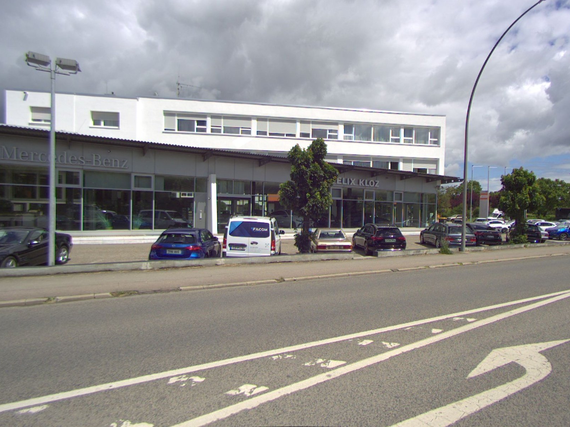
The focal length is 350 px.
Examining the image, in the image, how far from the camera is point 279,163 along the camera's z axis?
24.9 metres

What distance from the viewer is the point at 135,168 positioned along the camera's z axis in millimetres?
20413

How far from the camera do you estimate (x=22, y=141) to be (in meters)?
17.8

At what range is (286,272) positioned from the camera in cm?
893

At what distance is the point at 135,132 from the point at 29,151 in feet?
43.4

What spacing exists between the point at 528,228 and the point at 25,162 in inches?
1197

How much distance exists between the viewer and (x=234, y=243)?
1198 centimetres

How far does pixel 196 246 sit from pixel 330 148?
75.9 ft

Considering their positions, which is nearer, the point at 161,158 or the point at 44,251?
the point at 44,251

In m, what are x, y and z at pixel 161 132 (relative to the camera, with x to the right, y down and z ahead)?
(-10.64, -6.73, 30.76)

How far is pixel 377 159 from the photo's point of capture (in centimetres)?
3326

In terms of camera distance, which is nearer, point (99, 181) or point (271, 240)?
point (271, 240)

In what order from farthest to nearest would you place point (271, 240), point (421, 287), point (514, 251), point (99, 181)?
point (99, 181)
point (514, 251)
point (271, 240)
point (421, 287)

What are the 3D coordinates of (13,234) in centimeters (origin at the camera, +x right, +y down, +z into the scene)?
(-896, 67, 1192)

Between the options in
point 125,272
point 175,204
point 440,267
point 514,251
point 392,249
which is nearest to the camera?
point 125,272

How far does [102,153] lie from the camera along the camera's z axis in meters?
19.5

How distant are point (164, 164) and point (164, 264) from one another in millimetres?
13045

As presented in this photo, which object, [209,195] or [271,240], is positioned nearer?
[271,240]

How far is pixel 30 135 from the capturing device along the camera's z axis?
1792 cm

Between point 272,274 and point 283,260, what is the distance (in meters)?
2.20

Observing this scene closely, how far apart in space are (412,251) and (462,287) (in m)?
6.83

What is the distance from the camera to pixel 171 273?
8.45 meters

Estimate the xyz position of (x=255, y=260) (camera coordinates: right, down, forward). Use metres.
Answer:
(-0.86, 1.36, 10.50)
